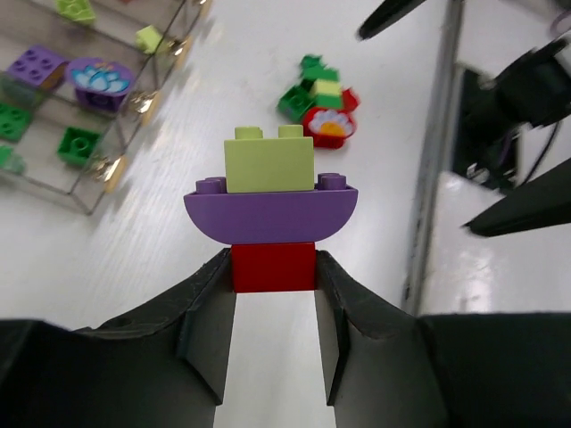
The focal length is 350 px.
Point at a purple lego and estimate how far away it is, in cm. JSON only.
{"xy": [277, 218], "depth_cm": 12.9}
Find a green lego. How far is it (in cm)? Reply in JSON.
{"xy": [78, 144], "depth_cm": 33.8}
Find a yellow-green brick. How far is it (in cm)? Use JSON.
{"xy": [262, 164], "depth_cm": 12.6}
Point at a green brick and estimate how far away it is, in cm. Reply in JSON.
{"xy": [74, 12], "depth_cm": 37.4}
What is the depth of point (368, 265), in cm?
41.2
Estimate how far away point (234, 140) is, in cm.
12.4
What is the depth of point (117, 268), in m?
0.334
